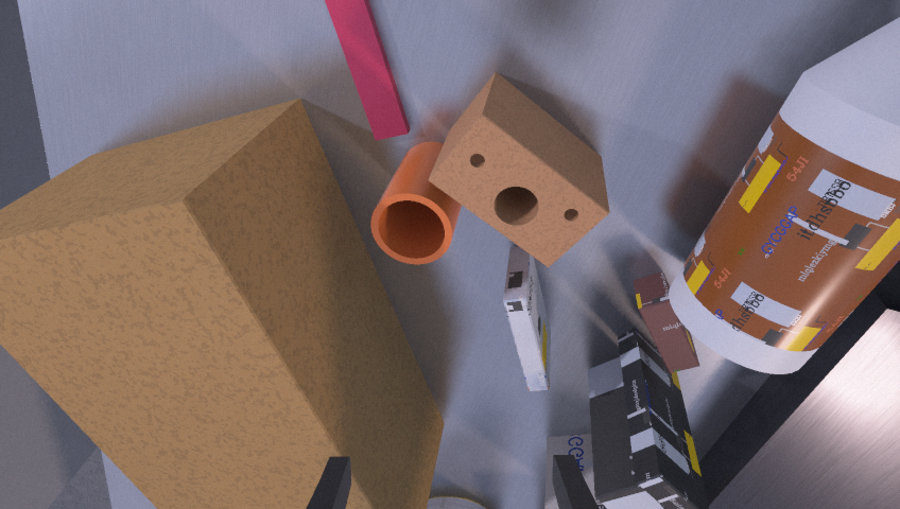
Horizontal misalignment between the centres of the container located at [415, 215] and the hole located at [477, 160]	5 cm
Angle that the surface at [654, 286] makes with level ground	90 deg
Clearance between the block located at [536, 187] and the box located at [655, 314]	6 cm
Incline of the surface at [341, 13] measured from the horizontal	0 deg
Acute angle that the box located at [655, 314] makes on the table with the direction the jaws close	61 deg
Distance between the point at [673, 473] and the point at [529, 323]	9 cm
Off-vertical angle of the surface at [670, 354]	90 deg
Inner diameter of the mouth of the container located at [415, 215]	3 cm
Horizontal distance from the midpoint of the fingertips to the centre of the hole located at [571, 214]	3 cm
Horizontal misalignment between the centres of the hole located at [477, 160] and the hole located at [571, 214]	5 cm
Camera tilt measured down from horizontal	54 deg
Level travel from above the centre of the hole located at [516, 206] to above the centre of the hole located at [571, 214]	2 cm
